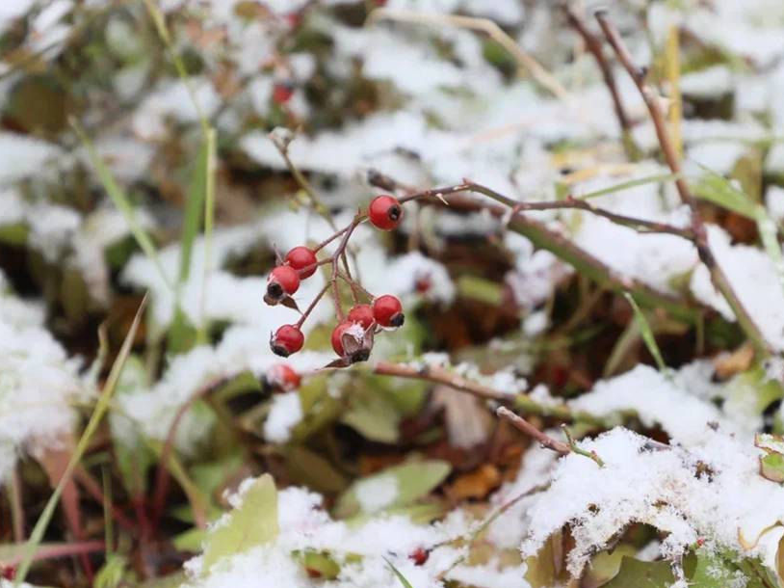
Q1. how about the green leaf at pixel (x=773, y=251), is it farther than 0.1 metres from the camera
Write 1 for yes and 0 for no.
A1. 1

